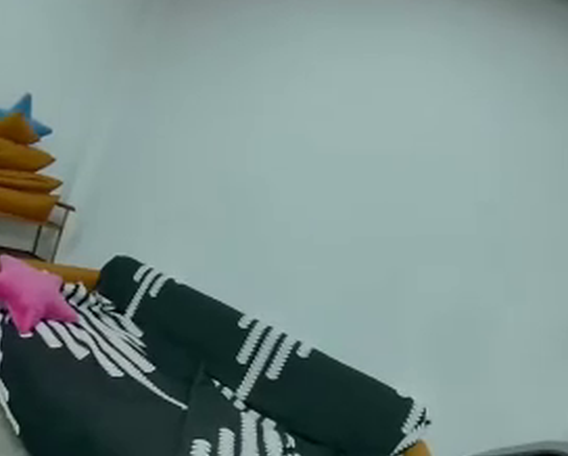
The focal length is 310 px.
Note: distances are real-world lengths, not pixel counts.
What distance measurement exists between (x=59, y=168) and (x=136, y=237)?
689 mm

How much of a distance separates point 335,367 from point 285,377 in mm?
187

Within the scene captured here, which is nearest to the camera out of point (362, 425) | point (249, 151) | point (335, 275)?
point (362, 425)

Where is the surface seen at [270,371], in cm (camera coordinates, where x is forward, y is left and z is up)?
(106.2, 4.2, -51.4)

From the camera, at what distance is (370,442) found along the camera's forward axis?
0.876 m

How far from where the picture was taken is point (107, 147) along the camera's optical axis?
1.742 metres

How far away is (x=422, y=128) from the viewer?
1.300 metres

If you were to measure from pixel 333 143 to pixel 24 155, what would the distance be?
138.4 centimetres

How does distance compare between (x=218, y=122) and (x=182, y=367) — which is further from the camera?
(x=218, y=122)

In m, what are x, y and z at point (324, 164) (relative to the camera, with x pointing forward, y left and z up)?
(1.355, -0.166, 0.263)

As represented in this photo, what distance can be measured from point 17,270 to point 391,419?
1406mm

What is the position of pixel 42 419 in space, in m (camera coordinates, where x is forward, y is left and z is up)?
(0.592, 0.658, -0.477)

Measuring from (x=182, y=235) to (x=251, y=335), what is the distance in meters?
0.588

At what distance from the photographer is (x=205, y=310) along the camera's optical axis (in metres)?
1.227

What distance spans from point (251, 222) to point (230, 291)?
30.5 centimetres

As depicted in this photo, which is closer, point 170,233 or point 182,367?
point 182,367

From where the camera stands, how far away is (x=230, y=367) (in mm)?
1084

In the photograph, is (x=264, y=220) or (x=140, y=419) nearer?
(x=140, y=419)

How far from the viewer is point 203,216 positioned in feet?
4.689

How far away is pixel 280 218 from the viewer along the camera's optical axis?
1330mm

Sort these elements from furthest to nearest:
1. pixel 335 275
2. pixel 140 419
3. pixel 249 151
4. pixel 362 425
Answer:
1. pixel 249 151
2. pixel 335 275
3. pixel 362 425
4. pixel 140 419

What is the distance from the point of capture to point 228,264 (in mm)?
1327

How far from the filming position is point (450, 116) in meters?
1.290
